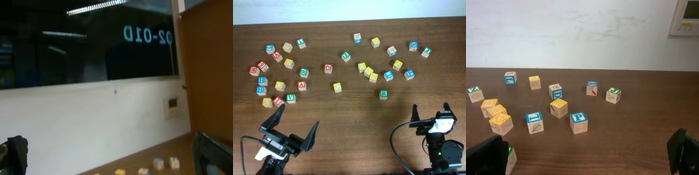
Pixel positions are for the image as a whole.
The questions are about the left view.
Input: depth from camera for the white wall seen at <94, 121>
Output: 71.8 cm
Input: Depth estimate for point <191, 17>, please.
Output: 104.8 cm
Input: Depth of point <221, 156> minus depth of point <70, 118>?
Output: -58.2 cm
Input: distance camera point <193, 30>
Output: 104.2 cm
